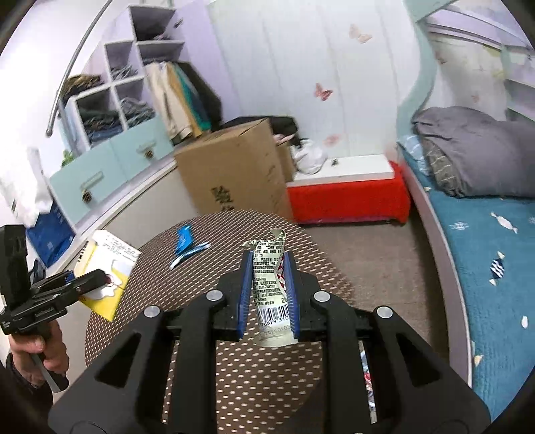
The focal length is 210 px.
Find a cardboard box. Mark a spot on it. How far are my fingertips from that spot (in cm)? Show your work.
Where the fingertips would meet: pixel (270, 262), depth ≈ 12.9 cm
Cardboard box: pixel (283, 150), depth ≈ 122.9 cm
Forward = object depth - fingertip depth = 122.9 - 12.9 = 110.0 cm
Right of the fingertips ≈ 8.8 cm
Down from the fingertips ≈ -38.0 cm
Total distance = √(forward² + right² + down²) = √(110.0² + 8.8² + (-38.0)²) = 116.7 cm
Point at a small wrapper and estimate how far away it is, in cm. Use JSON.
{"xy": [270, 297], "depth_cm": 10.1}
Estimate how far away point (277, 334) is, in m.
0.09
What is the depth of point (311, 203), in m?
1.31
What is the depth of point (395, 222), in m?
1.24
